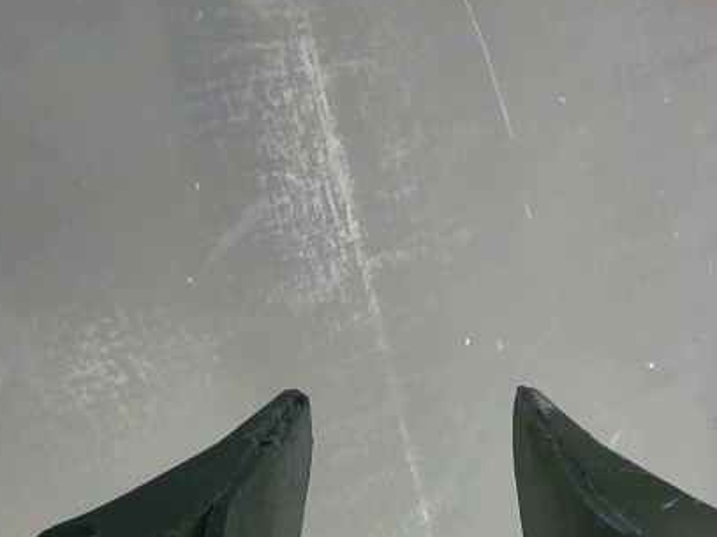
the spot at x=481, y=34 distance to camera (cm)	23.0
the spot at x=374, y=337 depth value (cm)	24.3
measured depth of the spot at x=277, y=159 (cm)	21.2
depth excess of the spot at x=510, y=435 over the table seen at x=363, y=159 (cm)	6.2
